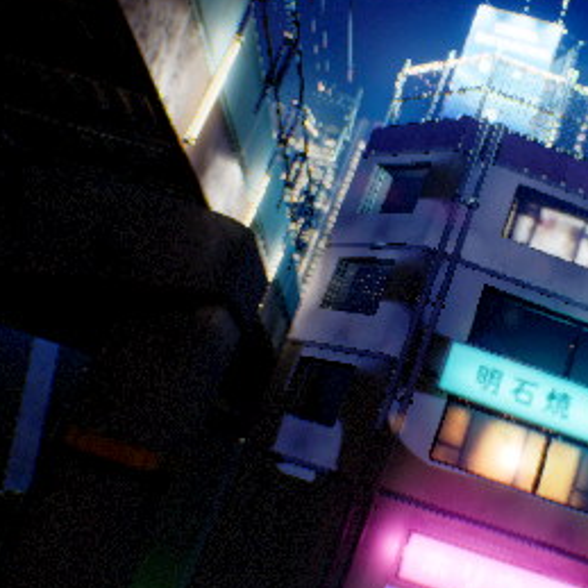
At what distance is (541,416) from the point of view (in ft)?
56.0

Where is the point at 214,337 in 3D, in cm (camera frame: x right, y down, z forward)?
(-134, 78, 1406)

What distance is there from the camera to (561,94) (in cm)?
1954

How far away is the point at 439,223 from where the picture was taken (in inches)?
730

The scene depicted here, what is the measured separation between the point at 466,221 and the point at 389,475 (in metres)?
6.60

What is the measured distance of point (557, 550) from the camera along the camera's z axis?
644 inches

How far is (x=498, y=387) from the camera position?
17325 mm

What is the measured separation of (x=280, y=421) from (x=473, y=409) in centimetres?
505

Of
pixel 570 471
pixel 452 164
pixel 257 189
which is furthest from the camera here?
pixel 452 164

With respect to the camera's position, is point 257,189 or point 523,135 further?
point 523,135

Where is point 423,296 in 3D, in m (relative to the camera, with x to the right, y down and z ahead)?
(3.23, 0.04, 17.68)

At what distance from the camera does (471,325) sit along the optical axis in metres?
17.8

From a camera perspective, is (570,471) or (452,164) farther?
(452,164)

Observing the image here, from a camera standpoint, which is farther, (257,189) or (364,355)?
(364,355)

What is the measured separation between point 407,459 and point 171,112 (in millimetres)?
10259

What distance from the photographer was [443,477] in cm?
1698

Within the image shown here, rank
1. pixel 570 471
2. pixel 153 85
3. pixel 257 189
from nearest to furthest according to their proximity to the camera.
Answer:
pixel 153 85
pixel 257 189
pixel 570 471

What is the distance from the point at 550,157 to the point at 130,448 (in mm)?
12866

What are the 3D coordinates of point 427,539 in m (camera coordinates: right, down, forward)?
(3.17, 5.73, 16.75)

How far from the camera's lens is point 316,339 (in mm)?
19858

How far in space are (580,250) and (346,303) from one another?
6.67 metres

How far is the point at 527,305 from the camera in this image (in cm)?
1834

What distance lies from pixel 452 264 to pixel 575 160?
4.83 metres
